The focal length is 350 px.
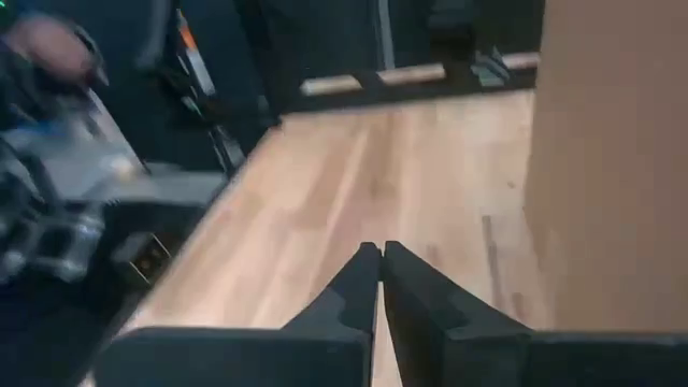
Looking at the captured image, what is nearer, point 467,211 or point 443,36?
point 467,211

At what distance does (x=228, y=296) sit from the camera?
360mm

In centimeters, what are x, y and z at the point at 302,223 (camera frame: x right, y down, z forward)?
(-5.1, 3.5, 43.5)

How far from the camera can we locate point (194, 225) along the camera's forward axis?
1.544 feet

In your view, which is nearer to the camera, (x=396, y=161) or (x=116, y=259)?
(x=116, y=259)

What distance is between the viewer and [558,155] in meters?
0.266

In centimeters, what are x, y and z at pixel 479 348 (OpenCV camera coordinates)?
(1.8, 2.0, 4.5)

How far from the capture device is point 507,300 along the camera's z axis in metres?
0.299

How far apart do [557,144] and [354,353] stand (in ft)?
0.942

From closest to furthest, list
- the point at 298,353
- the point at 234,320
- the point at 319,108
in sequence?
the point at 298,353 < the point at 234,320 < the point at 319,108

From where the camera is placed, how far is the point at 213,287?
0.373m

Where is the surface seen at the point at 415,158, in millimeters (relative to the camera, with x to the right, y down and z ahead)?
(104, -53, 507)

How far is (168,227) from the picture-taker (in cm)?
43.5

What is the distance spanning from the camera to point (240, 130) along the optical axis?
75.1 centimetres

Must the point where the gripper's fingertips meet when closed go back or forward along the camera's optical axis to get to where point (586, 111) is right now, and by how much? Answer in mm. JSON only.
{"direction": "forward", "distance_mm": 102}

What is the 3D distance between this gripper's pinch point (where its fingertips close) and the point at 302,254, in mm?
291

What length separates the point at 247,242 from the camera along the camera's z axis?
0.422 m

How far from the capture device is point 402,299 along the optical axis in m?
0.079

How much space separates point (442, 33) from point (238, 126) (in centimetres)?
44.8

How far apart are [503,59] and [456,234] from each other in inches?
19.29

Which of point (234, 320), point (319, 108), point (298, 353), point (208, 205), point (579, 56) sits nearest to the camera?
point (298, 353)

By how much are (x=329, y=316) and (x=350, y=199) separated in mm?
395

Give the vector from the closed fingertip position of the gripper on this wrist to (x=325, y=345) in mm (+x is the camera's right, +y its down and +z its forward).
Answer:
(-12, -4, -75)

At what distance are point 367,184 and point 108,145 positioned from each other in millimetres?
3136

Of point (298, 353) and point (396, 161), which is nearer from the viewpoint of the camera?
point (298, 353)

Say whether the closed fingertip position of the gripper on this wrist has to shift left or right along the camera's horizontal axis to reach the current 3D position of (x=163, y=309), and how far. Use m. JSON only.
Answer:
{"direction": "left", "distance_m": 0.197}

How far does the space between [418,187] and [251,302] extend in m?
0.245
